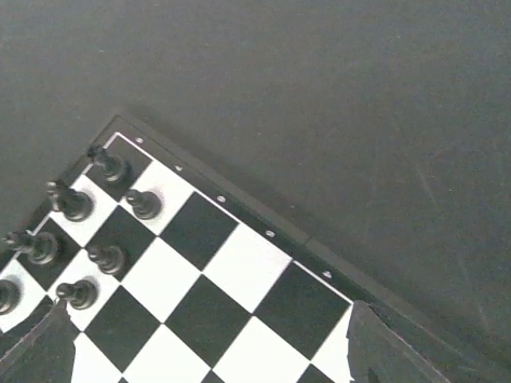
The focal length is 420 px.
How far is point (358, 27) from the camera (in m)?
0.25
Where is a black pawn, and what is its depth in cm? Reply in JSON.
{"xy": [145, 203], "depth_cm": 22.5}
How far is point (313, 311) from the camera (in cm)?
19.2
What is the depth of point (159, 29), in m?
0.29
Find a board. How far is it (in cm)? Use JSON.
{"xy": [213, 338], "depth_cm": 20.0}
